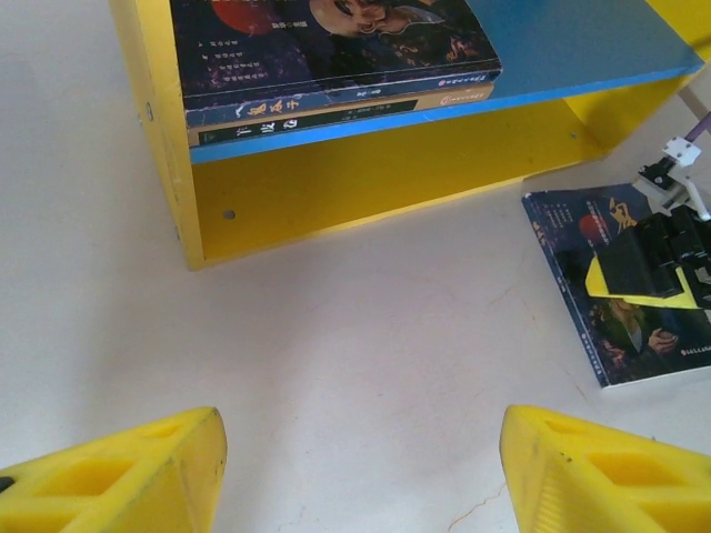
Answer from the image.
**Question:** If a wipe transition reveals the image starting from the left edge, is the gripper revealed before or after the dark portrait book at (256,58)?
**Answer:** after

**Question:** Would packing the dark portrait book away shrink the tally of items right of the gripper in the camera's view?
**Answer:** no

